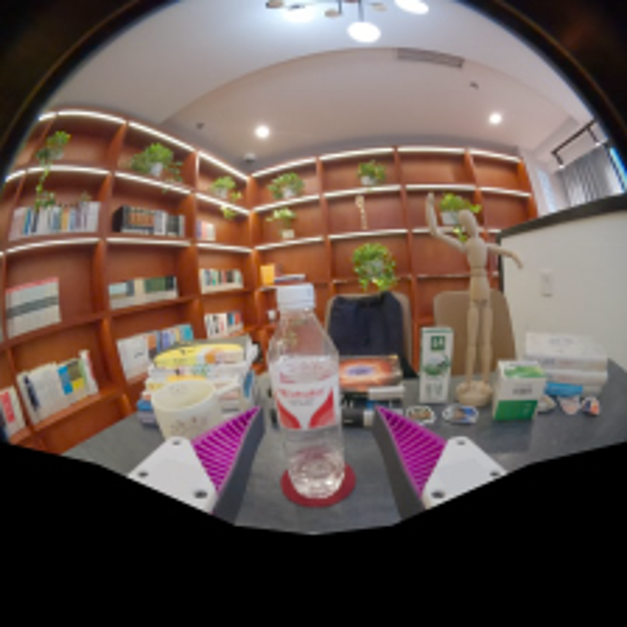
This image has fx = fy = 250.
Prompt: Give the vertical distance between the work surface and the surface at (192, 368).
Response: 8.7 centimeters.

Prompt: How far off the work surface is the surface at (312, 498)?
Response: 0.0 centimeters.

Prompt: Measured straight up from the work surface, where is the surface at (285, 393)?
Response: 14.6 centimeters.

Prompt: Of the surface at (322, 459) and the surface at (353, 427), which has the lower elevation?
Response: The surface at (353, 427).

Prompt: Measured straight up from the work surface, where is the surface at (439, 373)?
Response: 5.7 centimeters.

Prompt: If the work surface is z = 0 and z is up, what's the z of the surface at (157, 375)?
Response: 7.8 centimeters.

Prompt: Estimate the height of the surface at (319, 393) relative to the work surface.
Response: 14.4 centimeters.

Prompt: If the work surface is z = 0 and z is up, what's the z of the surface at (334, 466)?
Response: 5.4 centimeters.

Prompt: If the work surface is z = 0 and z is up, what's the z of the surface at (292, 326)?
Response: 19.4 centimeters.

